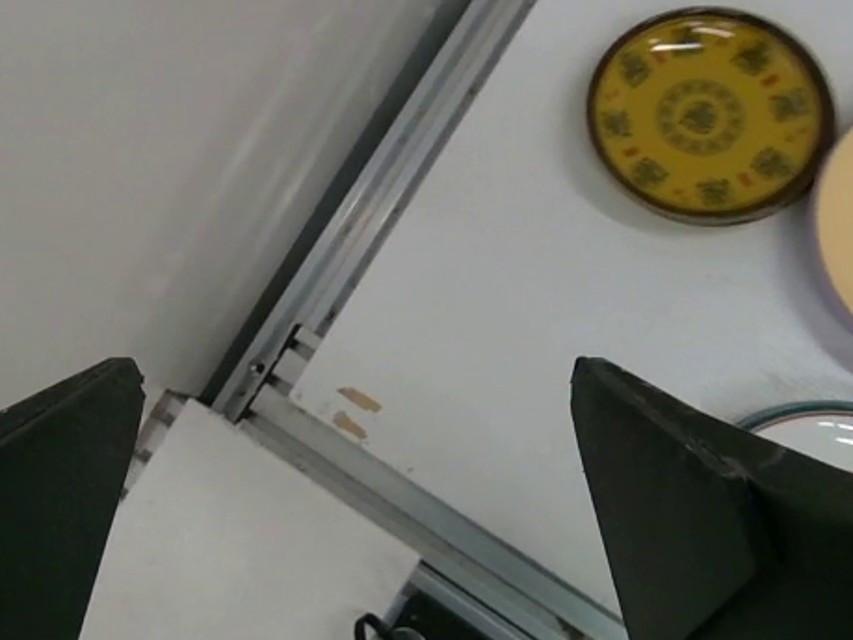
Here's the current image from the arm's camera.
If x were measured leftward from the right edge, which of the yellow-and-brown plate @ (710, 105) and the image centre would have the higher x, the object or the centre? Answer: the centre
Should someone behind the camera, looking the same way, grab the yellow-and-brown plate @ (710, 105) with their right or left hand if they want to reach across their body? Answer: left
